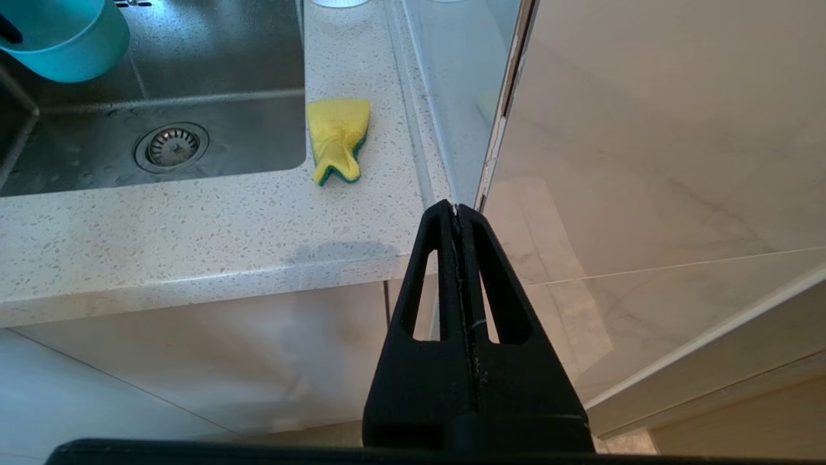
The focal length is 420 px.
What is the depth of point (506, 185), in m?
0.24
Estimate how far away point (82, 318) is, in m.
0.33
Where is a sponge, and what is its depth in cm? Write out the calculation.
Pixel: (337, 115)
Endpoints: (311, 142), (363, 142)
Size in pixels = 363 - 311 = 52 px
Actual size: about 4.7 cm
Depth = focal length * actual size / size in pixels = 420 * 4.7 / 52 = 38.0 cm
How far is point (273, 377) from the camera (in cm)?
52.3
